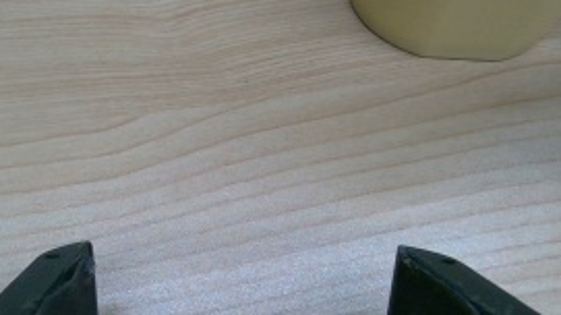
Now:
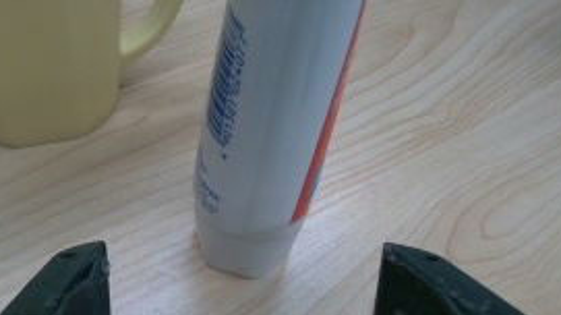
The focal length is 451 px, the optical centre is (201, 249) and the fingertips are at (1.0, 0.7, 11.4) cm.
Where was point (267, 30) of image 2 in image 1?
out of view
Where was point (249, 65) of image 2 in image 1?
out of view
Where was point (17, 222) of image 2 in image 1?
[430, 144]
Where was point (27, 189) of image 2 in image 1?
[439, 108]
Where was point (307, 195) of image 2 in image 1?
out of view
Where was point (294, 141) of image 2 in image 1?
out of view
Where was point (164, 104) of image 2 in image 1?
out of view
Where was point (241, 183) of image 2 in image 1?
out of view
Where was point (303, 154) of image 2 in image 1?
out of view
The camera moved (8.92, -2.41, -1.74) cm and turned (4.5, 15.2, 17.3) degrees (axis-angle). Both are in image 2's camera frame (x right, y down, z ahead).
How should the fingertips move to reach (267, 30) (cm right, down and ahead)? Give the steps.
Match in image 1: out of view, so can't triangulate
Depth ≈ 9.2 cm
Right of the camera = (x - centre x) × depth / focal length = (267 - 201) × 9.2 / 451 = 1.3 cm
Down from the camera = (y - centre y) × depth / focal length = (30 - 249) × 9.2 / 451 = -4.5 cm
Offset = (right, down, depth) - fingertips = (1.3, -4.5, 9.2) - (1.0, 0.7, 11.4) = (0.3, -5.2, -2.2) cm
Between the fingers? no
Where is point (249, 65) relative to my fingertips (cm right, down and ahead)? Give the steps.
Match in image 1: out of view, so can't triangulate
Depth ≈ 9.9 cm
Right of the camera = (x - centre x) × depth / focal length = (249 - 201) × 9.9 / 451 = 1.1 cm
Down from the camera = (y - centre y) × depth / focal length = (65 - 249) × 9.9 / 451 = -4.0 cm
Offset = (right, down, depth) - fingertips = (1.1, -4.0, 9.9) - (1.0, 0.7, 11.4) = (0.1, -4.7, -1.5) cm
Between the fingers? no
